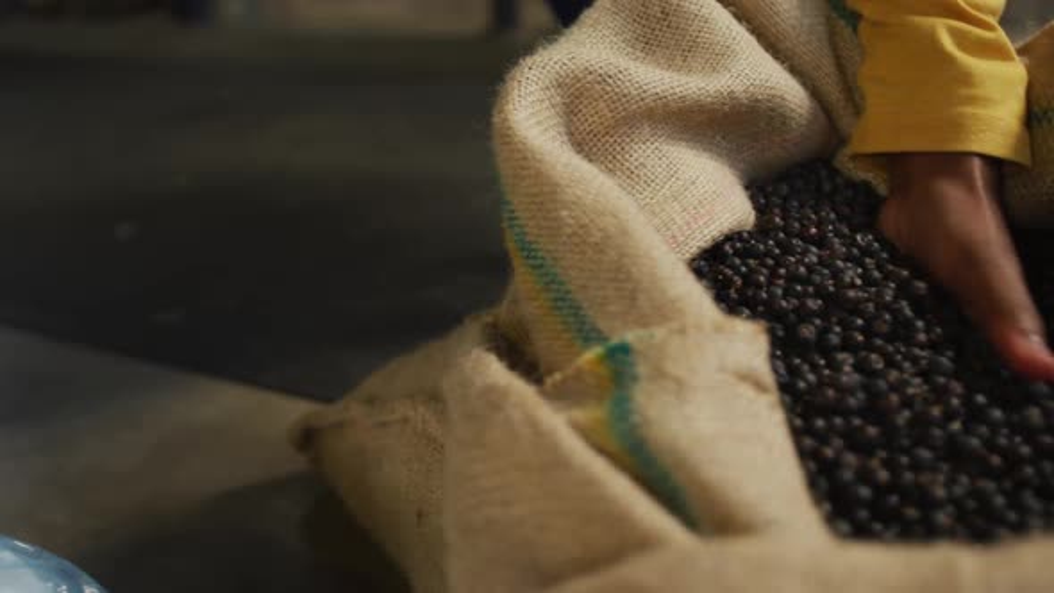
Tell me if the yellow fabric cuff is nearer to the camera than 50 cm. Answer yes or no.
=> no
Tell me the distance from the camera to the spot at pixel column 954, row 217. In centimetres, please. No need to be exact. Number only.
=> 118
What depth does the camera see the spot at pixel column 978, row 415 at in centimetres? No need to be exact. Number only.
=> 105
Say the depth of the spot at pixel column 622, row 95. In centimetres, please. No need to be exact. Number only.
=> 120
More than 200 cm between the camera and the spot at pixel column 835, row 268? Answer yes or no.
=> no
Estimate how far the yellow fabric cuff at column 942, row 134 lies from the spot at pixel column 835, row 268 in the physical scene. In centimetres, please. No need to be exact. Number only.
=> 14
